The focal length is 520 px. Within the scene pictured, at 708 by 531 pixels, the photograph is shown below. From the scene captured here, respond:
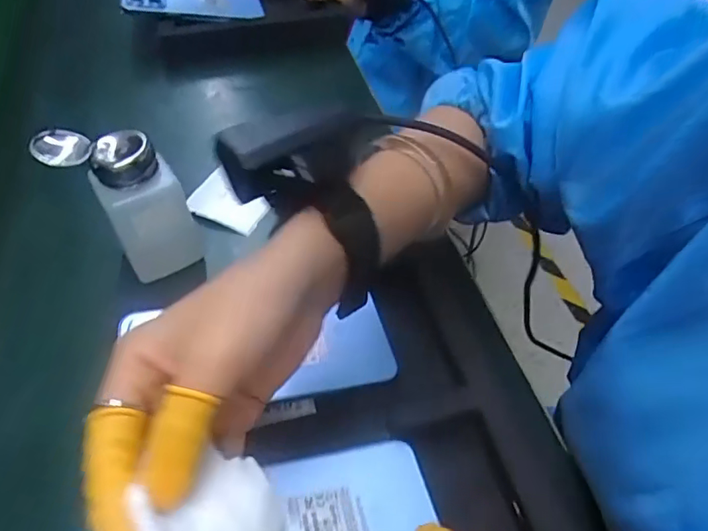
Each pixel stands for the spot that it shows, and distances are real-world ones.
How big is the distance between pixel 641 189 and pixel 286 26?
508 mm

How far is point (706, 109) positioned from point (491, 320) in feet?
0.642

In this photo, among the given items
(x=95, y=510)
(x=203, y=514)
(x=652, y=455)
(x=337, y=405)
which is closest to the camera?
(x=95, y=510)

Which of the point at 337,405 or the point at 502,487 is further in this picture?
the point at 337,405

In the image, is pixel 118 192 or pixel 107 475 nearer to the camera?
pixel 107 475

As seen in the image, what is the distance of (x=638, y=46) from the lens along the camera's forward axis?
0.256 metres

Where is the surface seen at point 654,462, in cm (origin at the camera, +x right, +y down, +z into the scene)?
(12.5, 8.2, 21.8)

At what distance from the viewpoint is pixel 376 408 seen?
31.3cm

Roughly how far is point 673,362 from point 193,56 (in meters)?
0.591

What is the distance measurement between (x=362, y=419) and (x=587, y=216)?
0.556ft

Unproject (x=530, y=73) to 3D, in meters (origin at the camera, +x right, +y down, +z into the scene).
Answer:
(0.097, -0.106, 0.289)

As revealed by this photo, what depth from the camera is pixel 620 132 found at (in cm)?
24.4

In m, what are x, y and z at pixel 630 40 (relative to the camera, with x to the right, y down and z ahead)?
(0.136, -0.110, 0.257)

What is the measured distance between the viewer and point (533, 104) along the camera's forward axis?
28.4 cm

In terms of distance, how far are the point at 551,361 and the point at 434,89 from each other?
1135 mm

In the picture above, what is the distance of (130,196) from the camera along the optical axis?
34.4cm

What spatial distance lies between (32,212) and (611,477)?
42.0cm

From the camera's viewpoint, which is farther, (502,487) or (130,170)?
(130,170)

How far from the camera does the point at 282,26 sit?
2.065 ft

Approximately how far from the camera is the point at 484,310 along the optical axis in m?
0.377

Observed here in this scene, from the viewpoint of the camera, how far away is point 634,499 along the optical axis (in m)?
0.224

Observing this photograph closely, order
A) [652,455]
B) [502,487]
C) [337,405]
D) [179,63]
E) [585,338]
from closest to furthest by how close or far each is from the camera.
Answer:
[652,455] → [502,487] → [337,405] → [585,338] → [179,63]

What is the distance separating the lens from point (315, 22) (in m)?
0.636
